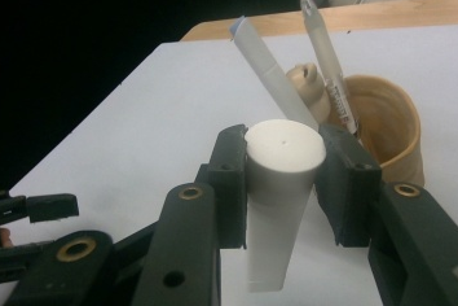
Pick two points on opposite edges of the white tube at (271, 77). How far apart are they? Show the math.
Real span ~ 1.2 cm
Edge pixels: (263, 83), (282, 70)
Span in pixels = sqrt((282 - 263)**2 + (83 - 70)**2) = 23 px
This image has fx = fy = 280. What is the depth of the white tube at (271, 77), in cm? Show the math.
Depth = focal length * real span / span in pixels = 280 * 1.2 / 23 = 14.6 cm
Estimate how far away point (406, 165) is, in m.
0.14
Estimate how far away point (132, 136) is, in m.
0.39
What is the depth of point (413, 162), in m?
0.14
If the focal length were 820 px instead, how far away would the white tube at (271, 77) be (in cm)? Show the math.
Depth = focal length * real span / span in pixels = 820 * 1.2 / 23 = 42.8 cm
